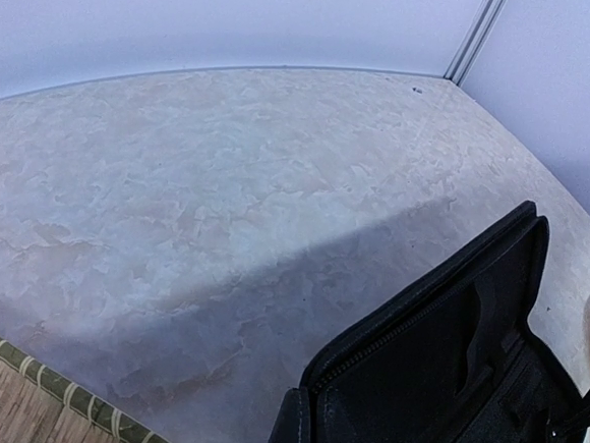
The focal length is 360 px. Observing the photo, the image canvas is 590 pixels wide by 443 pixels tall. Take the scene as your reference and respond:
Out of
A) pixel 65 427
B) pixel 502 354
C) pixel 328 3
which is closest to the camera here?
pixel 65 427

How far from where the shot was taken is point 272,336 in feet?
0.665

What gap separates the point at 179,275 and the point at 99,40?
29.8 centimetres

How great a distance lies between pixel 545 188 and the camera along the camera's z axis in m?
0.442

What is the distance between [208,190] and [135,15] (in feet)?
0.786

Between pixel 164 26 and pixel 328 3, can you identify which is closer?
pixel 164 26

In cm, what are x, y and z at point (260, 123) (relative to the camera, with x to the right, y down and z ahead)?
(-3.3, -9.5, 34.1)

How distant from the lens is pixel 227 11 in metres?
0.378

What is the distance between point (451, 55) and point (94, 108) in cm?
65.2

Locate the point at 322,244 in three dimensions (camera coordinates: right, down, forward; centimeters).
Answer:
(2.0, 1.7, 26.0)

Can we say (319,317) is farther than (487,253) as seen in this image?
Yes

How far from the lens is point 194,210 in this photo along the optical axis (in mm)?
250

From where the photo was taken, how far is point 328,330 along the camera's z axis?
214mm

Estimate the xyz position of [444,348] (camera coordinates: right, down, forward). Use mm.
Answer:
(69, 59, 150)

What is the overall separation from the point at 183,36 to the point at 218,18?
0.047 meters

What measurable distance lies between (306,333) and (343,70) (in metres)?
0.408

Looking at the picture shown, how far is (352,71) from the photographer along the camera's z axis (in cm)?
49.6

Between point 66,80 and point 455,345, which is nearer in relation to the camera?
point 455,345

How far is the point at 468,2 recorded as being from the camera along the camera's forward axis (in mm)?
533

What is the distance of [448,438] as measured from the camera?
0.170 m

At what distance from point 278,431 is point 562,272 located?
1.286ft

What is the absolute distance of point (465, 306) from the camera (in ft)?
0.497

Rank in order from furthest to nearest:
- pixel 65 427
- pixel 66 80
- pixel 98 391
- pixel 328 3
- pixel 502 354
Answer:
pixel 328 3 > pixel 66 80 > pixel 502 354 > pixel 98 391 > pixel 65 427
